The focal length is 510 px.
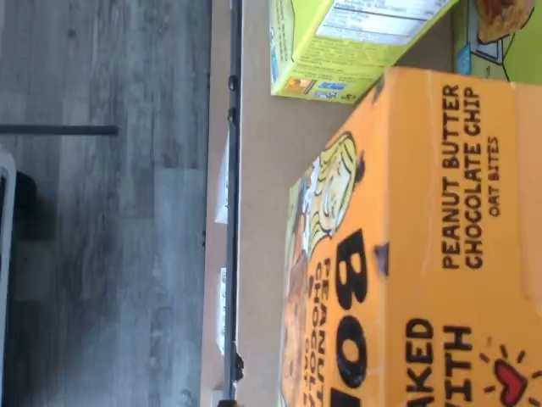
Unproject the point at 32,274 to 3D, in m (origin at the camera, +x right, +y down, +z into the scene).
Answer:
(-0.439, 0.110, 0.919)

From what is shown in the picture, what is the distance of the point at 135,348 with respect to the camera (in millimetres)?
926

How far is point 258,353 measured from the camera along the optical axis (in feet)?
0.846

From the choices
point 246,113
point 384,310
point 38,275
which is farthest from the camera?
point 38,275

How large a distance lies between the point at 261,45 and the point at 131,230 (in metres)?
0.735

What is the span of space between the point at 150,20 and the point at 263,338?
935mm

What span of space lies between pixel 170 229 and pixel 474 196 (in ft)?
2.901

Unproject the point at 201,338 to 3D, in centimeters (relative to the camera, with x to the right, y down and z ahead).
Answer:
(-14.3, 23.3, 94.7)

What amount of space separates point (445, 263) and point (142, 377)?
0.892m

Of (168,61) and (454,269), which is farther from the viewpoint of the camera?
(168,61)

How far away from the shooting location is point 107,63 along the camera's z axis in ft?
3.308

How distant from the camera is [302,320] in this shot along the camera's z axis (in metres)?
0.195

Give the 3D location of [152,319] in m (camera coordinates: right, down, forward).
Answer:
(-0.230, 0.195, 0.940)

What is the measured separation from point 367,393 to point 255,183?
0.543 feet

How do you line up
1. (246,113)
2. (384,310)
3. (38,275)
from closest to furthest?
(384,310)
(246,113)
(38,275)

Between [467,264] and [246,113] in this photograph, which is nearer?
[467,264]

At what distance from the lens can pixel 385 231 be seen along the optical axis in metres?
0.122

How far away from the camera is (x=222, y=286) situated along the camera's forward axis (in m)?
0.722

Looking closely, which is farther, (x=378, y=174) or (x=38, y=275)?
(x=38, y=275)

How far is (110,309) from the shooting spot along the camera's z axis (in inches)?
36.64

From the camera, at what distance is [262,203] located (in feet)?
0.891

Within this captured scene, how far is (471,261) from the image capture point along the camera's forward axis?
0.404ft

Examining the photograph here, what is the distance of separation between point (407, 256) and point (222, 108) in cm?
86.0
